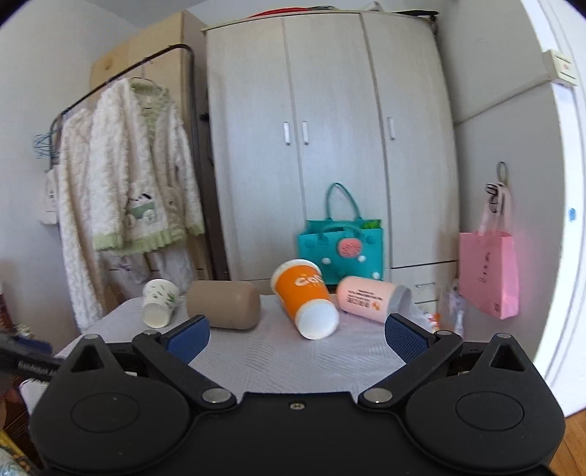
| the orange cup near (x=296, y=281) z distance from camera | 41.8 centimetres |
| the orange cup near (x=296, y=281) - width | 7.0 centimetres |
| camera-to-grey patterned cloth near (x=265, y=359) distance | 33.5 centimetres |
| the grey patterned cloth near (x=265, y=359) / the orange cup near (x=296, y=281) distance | 13.2 centimetres |
